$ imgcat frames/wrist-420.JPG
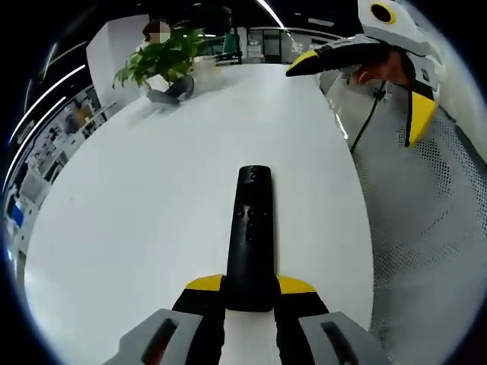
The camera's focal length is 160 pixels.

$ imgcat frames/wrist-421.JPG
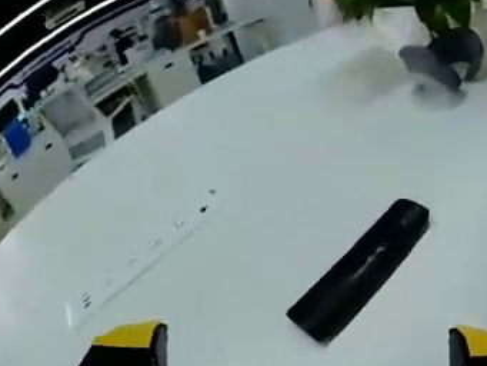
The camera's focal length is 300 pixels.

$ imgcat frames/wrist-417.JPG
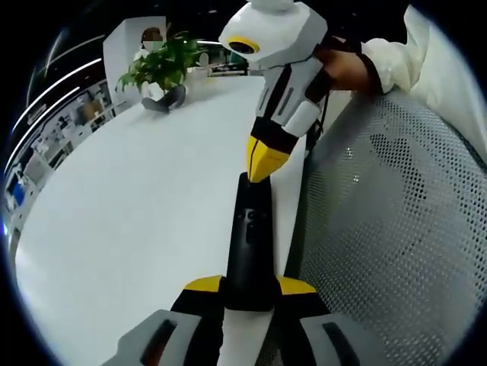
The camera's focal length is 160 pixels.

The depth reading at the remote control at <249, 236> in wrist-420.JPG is 0.124 meters.
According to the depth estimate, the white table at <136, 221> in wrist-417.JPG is 0.163 meters from the camera.
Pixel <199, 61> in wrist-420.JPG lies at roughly 0.385 meters from the camera.
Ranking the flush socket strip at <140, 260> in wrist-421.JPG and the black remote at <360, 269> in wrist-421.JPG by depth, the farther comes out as the flush socket strip.
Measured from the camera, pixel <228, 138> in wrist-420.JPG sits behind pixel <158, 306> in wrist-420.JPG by 0.150 meters.
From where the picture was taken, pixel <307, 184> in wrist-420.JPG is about 0.191 meters away.
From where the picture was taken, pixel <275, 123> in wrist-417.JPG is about 0.124 meters away.
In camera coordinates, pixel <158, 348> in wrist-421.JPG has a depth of 0.092 meters.
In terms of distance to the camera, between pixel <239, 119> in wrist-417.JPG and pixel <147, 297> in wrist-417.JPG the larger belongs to pixel <239, 119> in wrist-417.JPG.
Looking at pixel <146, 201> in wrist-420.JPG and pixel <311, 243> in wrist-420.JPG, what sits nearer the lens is pixel <311, 243> in wrist-420.JPG.
